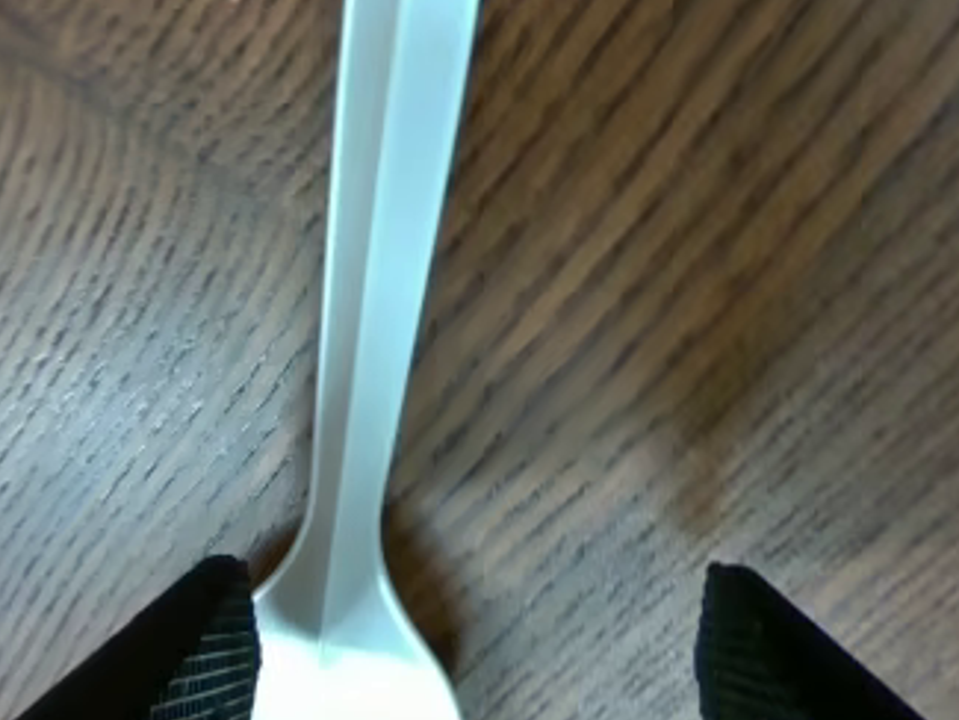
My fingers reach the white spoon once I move 1.5 centimeters left, 2.8 centimeters down and 1.2 centimeters forward.
